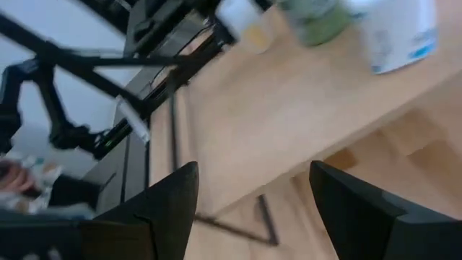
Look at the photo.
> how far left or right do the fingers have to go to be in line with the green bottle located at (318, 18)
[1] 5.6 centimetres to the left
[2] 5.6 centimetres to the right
2
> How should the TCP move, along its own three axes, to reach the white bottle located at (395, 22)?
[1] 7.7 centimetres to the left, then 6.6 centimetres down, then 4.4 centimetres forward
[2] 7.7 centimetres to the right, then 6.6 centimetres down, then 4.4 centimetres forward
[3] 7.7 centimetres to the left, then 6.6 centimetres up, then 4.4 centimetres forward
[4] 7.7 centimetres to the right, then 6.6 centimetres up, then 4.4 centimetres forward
4
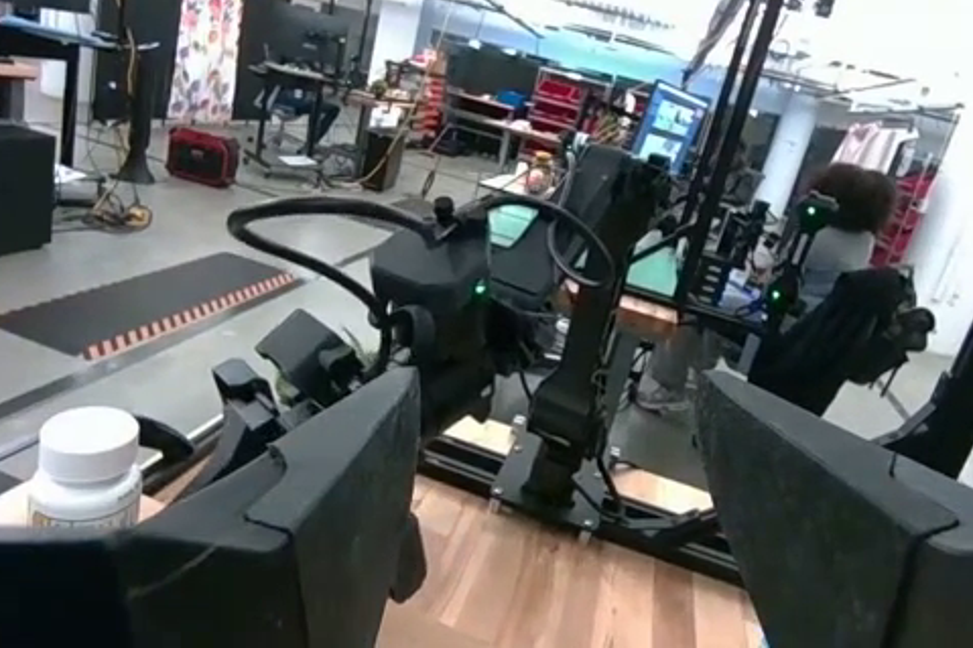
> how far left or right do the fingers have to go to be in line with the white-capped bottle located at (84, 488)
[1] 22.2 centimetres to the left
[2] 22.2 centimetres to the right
1
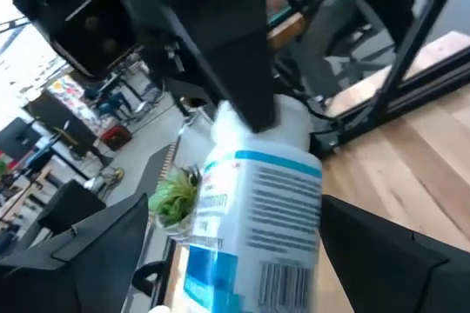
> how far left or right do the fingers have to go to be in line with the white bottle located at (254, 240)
0.3 centimetres to the right.
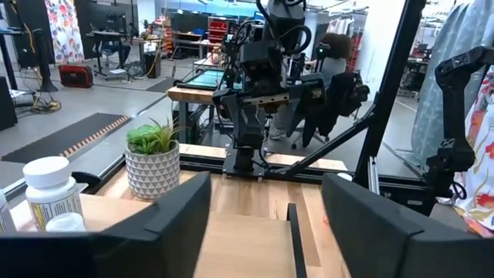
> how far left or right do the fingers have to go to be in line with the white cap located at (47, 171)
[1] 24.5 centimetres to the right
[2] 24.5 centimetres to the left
2
